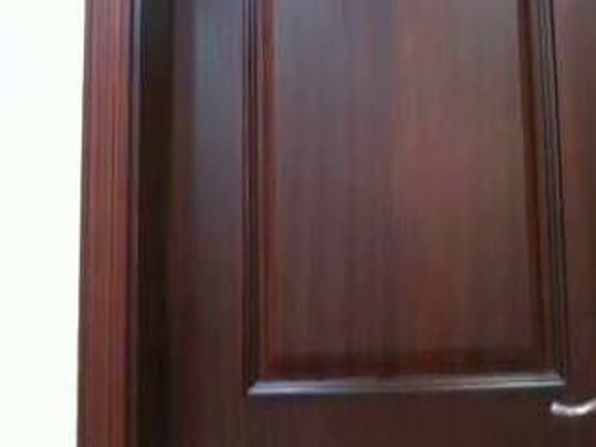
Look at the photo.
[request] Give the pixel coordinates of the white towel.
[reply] I can't answer that: there isn't a white towel in the photo.
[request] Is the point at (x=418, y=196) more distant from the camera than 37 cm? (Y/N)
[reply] Y
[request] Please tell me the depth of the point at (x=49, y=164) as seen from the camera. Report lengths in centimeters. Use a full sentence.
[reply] Along the camera's viewing axis, the point at (x=49, y=164) is 88.8 cm out.
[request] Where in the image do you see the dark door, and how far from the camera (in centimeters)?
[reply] (x=397, y=157), 87.3 cm
